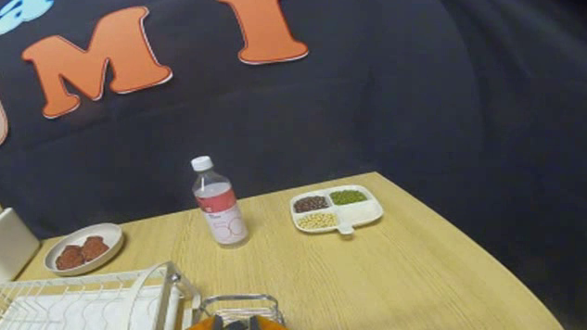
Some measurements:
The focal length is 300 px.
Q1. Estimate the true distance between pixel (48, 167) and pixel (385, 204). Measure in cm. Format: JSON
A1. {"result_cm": 82.2}

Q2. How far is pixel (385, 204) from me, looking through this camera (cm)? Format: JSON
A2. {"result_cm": 55.8}

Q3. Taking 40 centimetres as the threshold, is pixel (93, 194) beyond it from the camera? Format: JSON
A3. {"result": true}

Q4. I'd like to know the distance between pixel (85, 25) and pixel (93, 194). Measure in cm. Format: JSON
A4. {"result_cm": 50.7}

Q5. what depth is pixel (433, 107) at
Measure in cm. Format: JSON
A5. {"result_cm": 74.2}

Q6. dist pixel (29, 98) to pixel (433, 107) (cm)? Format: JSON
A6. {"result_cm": 104.4}

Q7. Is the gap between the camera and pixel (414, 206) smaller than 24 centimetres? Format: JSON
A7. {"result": false}

